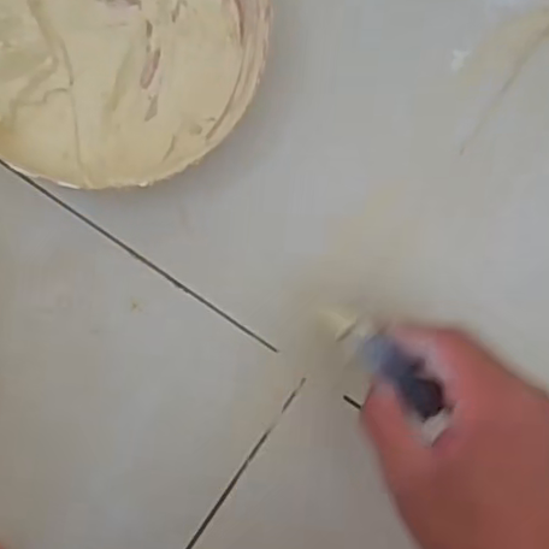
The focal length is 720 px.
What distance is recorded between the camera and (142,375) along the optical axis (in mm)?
416

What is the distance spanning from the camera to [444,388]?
0.331 m

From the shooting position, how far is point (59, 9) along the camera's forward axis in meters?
0.400

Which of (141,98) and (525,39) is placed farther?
(525,39)

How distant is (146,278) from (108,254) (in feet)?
0.084

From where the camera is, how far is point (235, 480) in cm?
42.5

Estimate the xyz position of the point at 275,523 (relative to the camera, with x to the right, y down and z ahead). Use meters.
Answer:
(0.000, 0.148, 0.427)

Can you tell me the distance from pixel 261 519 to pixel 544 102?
302 millimetres

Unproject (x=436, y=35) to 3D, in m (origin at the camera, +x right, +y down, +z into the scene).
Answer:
(0.093, -0.140, 0.449)

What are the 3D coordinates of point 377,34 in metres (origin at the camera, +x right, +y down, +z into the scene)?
(0.060, -0.143, 0.450)

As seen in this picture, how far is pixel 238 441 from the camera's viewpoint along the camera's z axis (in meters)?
0.426

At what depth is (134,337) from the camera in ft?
1.357

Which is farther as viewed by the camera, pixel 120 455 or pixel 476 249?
pixel 476 249

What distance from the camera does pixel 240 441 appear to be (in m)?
0.426

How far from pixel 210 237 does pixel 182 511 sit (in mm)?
162

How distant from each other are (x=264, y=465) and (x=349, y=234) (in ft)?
0.486

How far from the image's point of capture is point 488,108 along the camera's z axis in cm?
45.5

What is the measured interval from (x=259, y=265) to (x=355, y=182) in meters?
0.079

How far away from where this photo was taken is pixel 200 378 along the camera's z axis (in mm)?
422

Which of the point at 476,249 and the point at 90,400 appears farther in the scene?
the point at 476,249

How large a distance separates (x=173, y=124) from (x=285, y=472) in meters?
0.213
